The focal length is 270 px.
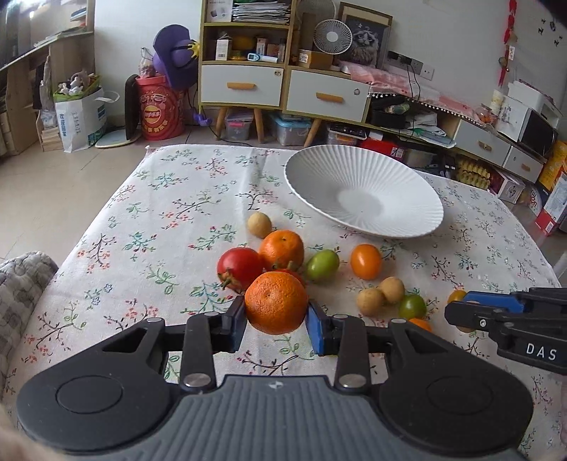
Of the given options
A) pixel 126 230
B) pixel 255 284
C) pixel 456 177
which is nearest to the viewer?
pixel 255 284

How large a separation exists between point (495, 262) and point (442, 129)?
121.8 cm

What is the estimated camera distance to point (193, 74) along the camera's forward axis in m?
1.022

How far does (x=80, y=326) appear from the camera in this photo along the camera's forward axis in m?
0.177

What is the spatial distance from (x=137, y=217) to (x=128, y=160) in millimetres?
977

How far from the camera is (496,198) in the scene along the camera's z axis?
44.8 cm

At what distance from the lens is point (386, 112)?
1041mm

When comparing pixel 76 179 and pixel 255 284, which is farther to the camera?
pixel 76 179

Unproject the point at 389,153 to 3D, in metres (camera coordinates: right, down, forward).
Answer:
(0.577, -0.451, 1.200)

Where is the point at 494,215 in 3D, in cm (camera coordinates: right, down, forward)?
(44.2, -5.6, 39.4)

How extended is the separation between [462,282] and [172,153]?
472 mm

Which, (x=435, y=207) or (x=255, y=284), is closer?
(x=255, y=284)

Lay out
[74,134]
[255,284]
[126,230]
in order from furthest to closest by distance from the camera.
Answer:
[74,134], [126,230], [255,284]

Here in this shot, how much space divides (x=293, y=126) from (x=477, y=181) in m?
1.186

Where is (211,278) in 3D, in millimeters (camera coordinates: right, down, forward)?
(-58, 33, 235)

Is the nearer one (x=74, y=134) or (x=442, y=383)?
(x=442, y=383)

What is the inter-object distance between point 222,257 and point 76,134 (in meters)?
1.455

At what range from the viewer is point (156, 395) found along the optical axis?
50 mm

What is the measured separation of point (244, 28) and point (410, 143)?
0.991m

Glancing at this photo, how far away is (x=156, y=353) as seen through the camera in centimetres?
7.6

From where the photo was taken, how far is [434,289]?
0.812ft

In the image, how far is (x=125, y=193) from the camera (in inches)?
12.58

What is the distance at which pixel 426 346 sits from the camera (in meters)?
0.077
